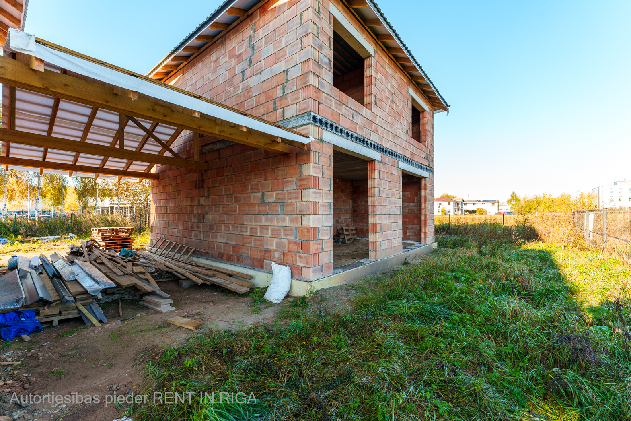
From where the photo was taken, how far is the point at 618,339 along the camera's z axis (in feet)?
10.3

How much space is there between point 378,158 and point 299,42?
3.66m

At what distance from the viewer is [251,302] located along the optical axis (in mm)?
5204

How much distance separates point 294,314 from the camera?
14.5 ft

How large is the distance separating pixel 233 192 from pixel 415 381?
5621 mm

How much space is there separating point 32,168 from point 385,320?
10421 millimetres

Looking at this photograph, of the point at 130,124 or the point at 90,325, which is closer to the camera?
the point at 90,325

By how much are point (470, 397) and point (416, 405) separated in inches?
21.9

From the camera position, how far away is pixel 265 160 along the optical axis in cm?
595

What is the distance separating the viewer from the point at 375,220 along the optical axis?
739cm

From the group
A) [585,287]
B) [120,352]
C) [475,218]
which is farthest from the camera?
[475,218]

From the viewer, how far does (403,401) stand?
229 centimetres

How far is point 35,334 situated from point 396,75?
10.7 metres

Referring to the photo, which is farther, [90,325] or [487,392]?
[90,325]

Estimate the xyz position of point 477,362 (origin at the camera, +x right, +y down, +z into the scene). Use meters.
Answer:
(1.81, 1.69, 2.89)

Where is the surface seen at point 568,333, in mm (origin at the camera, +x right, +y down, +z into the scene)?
(3179, 1549, 3263)

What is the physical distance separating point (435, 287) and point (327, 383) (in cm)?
359

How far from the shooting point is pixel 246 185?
6.40m

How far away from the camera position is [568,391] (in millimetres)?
2421

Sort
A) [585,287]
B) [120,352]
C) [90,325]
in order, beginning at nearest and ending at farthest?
[120,352] < [90,325] < [585,287]

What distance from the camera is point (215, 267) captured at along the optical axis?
22.1 ft

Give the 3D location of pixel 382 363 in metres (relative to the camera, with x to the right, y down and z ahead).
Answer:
(0.73, 1.67, 2.83)

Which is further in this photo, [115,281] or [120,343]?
[115,281]
